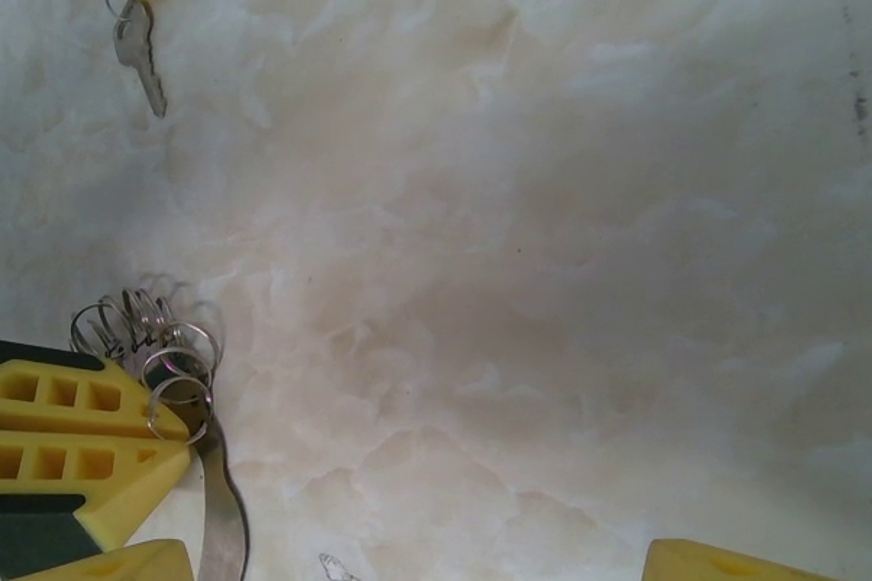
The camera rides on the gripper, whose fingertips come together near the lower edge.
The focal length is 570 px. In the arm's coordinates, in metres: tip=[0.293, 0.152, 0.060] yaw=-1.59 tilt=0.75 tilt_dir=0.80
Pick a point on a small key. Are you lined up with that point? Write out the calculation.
Small key: pixel (132, 31)
Where the gripper would land, going straight down: (537, 506)
Gap right in the picture ≈ -0.167 m
Gap up in the picture ≈ 0.172 m
Picture right, in the arm's axes = (cos(yaw), sin(yaw)) = (cos(-1.59), sin(-1.59)) = (-0.019, -1.000)
Picture up, in the arm's axes = (-sin(yaw), cos(yaw)) = (1.000, -0.019)
Move = gap right · picture right + gap up · picture up = -0.167 · (-0.019, -1.000) + 0.172 · (1.000, -0.019) = (0.175, 0.164) m
New position = tip + move = (0.293, 0.152) + (0.175, 0.164) = (0.468, 0.316) m
Distance to move = √(0.175² + 0.164²) = 0.240 m
Lined up (within 0.02 m)? 0.240 ≥ 0.02, so no
